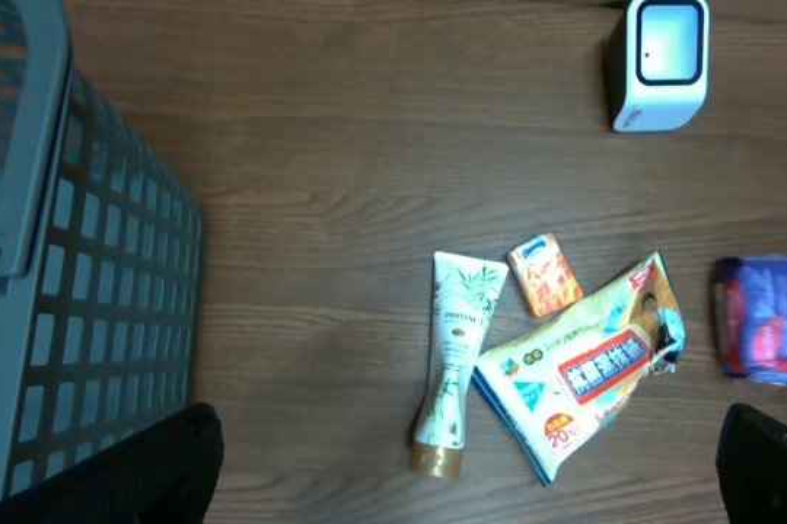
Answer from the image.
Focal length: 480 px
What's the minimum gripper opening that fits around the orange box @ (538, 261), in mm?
roughly 52 millimetres
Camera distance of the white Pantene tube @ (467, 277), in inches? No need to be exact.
roughly 19 inches
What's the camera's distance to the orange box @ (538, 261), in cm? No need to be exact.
roughly 48 centimetres
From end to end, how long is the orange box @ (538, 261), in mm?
roughly 74 millimetres
